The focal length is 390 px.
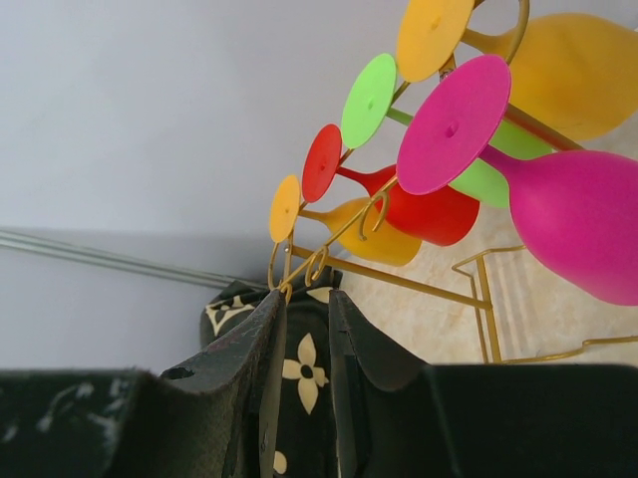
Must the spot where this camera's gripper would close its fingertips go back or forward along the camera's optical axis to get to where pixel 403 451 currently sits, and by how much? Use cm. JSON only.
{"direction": "back", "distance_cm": 9.6}

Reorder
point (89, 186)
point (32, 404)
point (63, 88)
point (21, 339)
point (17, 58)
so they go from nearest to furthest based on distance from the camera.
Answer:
point (32, 404), point (17, 58), point (63, 88), point (89, 186), point (21, 339)

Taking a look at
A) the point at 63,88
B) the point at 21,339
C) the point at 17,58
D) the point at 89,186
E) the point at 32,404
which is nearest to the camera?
the point at 32,404

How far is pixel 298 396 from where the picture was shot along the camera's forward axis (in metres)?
0.828

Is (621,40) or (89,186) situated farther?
(89,186)

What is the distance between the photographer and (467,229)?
0.407 metres

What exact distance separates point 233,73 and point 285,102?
8.7cm

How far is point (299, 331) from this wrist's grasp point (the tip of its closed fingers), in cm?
77.1

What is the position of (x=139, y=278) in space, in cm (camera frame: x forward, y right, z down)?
(102.6, -47.5, 9.5)

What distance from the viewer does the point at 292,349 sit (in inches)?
34.27

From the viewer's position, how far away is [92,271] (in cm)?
97.9

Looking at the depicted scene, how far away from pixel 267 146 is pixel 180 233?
1.211 feet

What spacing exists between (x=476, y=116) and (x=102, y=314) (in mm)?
1006

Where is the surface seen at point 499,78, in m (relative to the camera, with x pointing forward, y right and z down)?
(0.171, 0.080, -0.073)

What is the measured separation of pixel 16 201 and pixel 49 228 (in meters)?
0.103

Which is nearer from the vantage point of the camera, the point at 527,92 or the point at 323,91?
the point at 527,92

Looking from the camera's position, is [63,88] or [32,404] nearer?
[32,404]

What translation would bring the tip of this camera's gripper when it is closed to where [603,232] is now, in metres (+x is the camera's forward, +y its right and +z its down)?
(0.048, 0.149, -0.025)

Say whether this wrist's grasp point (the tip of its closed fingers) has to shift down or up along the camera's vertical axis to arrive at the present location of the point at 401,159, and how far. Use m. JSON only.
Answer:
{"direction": "up", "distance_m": 0.068}

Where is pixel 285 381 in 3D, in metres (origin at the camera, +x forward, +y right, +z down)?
(0.831, -0.071, 0.298)

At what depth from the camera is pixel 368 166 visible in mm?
729

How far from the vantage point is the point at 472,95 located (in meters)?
0.188

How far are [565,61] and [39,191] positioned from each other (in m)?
0.901

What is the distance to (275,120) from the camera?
24.93 inches

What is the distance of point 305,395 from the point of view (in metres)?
0.835

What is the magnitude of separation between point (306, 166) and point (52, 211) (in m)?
0.728

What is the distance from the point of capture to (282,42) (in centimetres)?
51.5
